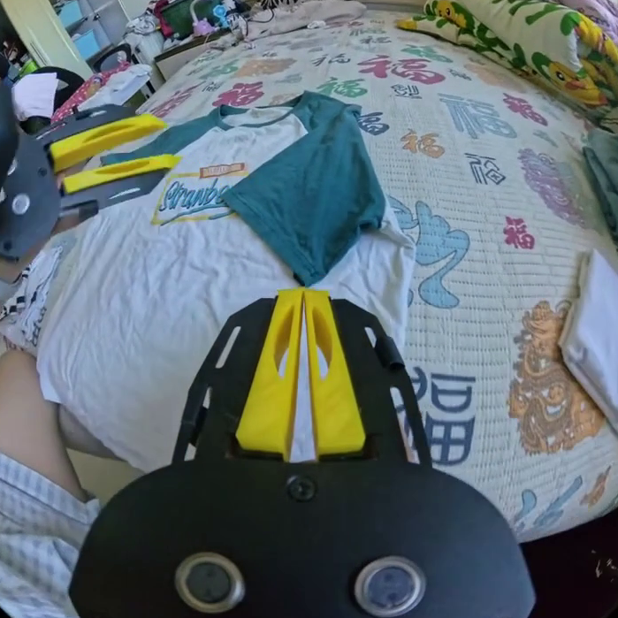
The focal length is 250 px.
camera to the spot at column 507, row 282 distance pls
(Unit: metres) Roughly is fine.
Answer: I'd estimate 0.27 m.
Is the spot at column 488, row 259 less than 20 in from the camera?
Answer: Yes
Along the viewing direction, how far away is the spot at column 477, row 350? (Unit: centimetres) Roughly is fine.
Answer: About 25 cm from the camera.
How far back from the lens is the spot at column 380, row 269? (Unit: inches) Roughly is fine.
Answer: It's about 12 in away.
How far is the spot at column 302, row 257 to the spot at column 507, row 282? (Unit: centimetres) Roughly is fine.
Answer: Estimated: 28 cm.
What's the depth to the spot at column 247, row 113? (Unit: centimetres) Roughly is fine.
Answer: Somewhere near 49 cm.
